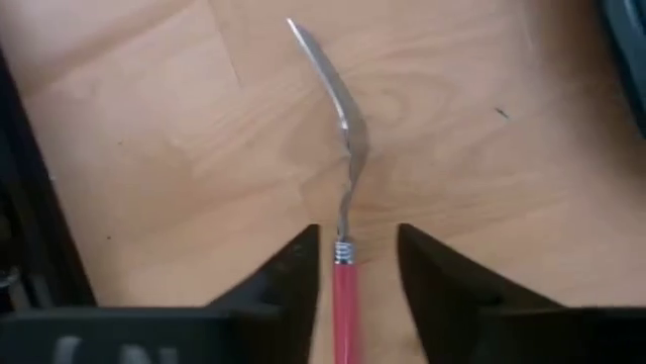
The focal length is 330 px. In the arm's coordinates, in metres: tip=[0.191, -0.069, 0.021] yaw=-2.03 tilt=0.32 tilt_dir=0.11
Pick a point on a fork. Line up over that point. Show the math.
Fork: at (345, 253)
Where the gripper would land: (364, 219)
Error right in the picture ≈ -0.007 m
Error up in the picture ≈ -0.015 m
Picture right, in the arm's axes = (cos(yaw), sin(yaw)) = (cos(-2.03), sin(-2.03)) = (-0.443, -0.896)
Picture up, in the arm's axes = (-sin(yaw), cos(yaw)) = (0.896, -0.443)
Move = error right × picture right + error up × picture up = -0.007 × (-0.443, -0.896) + (-0.015) × (0.896, -0.443) = (-0.010, 0.013) m
Goal = tip + move = (0.191, -0.069) + (-0.010, 0.013) = (0.181, -0.056) m
Length of the move = √((-0.010)² + 0.013²) = 0.016 m
Lined up already (within 0.02 m)? 0.016 < 0.02, so yes
